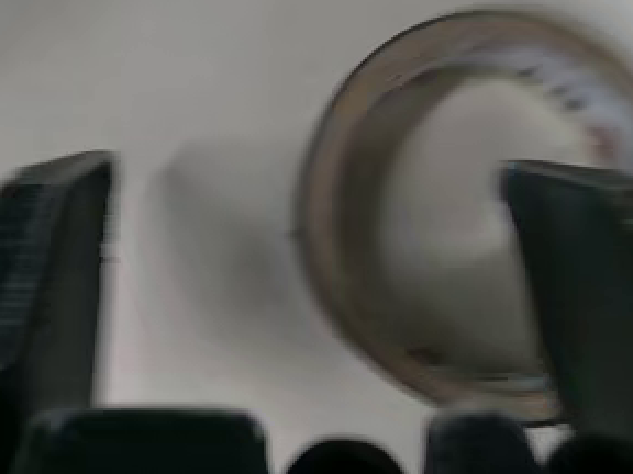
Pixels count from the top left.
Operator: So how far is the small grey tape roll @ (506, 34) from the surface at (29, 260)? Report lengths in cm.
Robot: 7.9
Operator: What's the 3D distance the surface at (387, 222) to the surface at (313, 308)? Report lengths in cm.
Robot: 1.6
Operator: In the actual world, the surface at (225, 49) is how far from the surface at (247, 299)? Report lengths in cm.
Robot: 3.5
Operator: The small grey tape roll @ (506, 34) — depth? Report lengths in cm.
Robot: 12.3
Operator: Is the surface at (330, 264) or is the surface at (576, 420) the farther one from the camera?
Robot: surface at (330, 264)
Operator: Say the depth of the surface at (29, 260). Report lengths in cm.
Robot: 7.1
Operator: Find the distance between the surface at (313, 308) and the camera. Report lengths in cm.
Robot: 12.1
